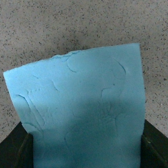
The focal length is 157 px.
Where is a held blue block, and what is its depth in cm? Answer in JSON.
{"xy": [81, 105], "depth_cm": 7.0}
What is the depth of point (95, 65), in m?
0.068
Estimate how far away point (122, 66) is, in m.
0.067
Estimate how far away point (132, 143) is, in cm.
7.2
